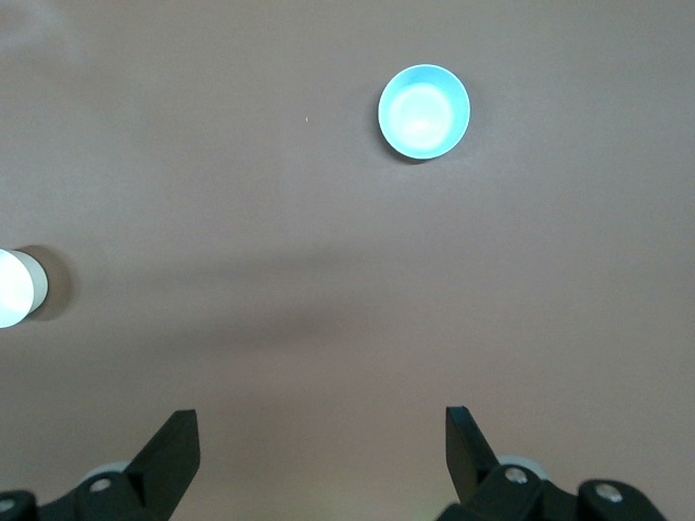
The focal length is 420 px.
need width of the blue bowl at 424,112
12.5 cm
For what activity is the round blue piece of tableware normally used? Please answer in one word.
Eating
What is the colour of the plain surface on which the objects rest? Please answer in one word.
Grey
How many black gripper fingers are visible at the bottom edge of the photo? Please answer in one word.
Two
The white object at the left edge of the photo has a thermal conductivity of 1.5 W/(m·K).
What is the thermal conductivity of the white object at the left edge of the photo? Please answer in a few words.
1.5 W/(m·K)
